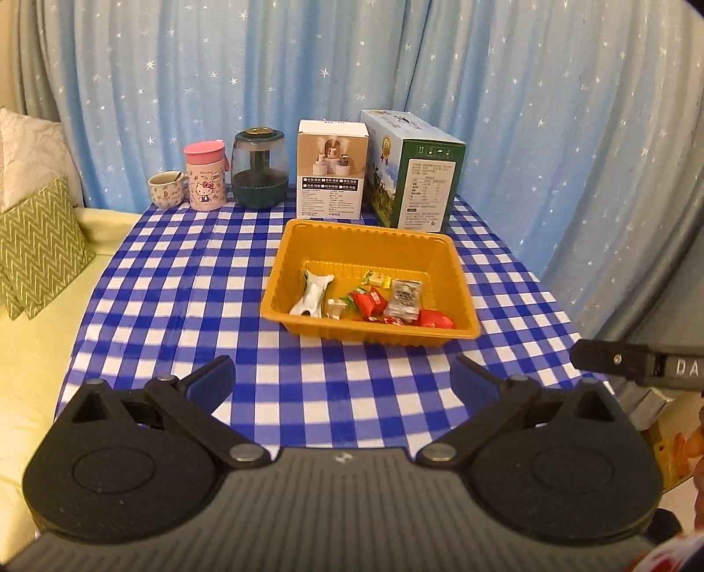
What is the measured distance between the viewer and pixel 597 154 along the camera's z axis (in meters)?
0.754

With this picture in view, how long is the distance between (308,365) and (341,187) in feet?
1.233

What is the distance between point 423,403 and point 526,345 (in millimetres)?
209

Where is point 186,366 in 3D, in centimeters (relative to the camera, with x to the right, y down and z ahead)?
(-19.9, 11.3, 37.4)

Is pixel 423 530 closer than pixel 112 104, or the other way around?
pixel 423 530

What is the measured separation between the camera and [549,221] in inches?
37.17

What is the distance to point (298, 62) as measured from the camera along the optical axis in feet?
2.414

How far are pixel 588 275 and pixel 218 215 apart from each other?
1.208 metres

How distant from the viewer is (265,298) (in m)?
0.394

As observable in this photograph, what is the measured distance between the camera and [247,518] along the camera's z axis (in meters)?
0.041

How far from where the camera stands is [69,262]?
878 mm

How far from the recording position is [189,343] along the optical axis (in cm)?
40.2

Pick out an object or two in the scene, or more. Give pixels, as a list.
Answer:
- orange tray (316,331)

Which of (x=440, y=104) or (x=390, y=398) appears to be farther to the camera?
(x=440, y=104)

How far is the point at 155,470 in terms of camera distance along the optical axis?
0.048 m

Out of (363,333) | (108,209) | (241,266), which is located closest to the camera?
(363,333)

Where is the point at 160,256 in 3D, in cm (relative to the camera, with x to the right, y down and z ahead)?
(-33.1, -3.9, 53.1)

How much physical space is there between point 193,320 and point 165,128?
78.2 centimetres
